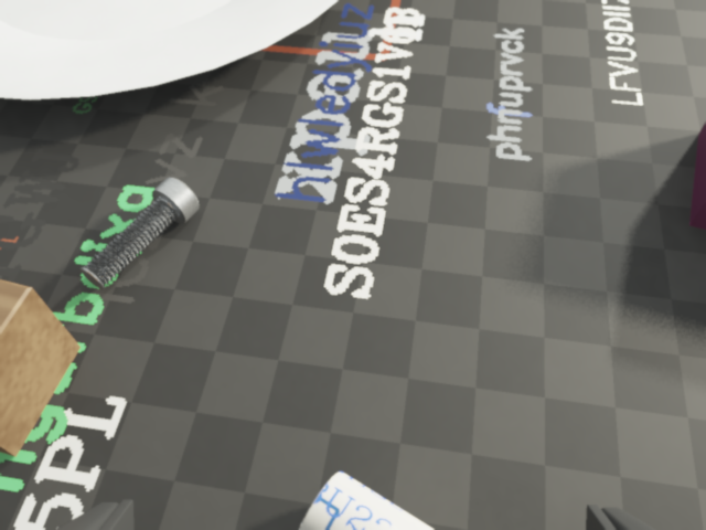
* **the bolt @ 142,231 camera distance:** 0.171 m
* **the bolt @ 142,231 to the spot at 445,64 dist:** 0.118 m
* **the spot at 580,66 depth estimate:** 0.218 m
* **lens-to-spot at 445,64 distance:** 0.220 m
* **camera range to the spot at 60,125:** 0.208 m
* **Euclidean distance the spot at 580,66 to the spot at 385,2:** 0.077 m
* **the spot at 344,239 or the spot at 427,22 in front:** the spot at 344,239
